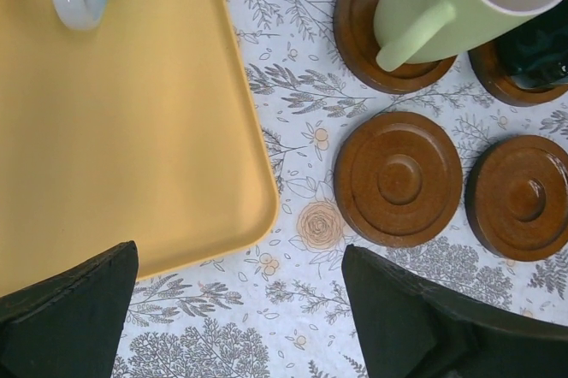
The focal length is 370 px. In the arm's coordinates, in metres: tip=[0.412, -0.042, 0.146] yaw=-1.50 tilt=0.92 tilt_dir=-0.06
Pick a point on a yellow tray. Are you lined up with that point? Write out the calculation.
Yellow tray: at (91, 143)
Going straight down, the gripper lands at: (212, 239)
Gap right in the image ≈ -0.087 m
Gap up in the image ≈ 0.068 m
Image right, in the arm's axes = (cos(yaw), sin(yaw)) = (cos(-1.50), sin(-1.50)) = (0.071, -0.997)
Image up, in the arm's axes = (-sin(yaw), cos(yaw)) = (0.997, 0.071)
Move = gap right × image right + gap up × image up = -0.087 × (0.071, -0.997) + 0.068 × (0.997, 0.071) = (0.062, 0.092) m
New position = tip + move = (0.412, -0.042) + (0.062, 0.092) = (0.474, 0.050) m
Distance to move = √(0.062² + 0.092²) = 0.111 m
Lined up (within 0.02 m)? 0.111 ≥ 0.02, so no
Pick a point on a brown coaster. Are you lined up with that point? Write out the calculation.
Brown coaster: at (399, 173)
Going straight down, the gripper lands at: (212, 239)
Gap right in the image ≈ 0.150 m
Gap up in the image ≈ 0.054 m
Image right, in the arm's axes = (cos(yaw), sin(yaw)) = (cos(-1.50), sin(-1.50)) = (0.071, -0.997)
Image up, in the arm's axes = (-sin(yaw), cos(yaw)) = (0.997, 0.071)
Move = gap right × image right + gap up × image up = 0.150 × (0.071, -0.997) + 0.054 × (0.997, 0.071) = (0.064, -0.146) m
New position = tip + move = (0.412, -0.042) + (0.064, -0.146) = (0.476, -0.188) m
Distance to move = √(0.064² + (-0.146)²) = 0.159 m
Lined up (within 0.02 m)? 0.159 ≥ 0.02, so no
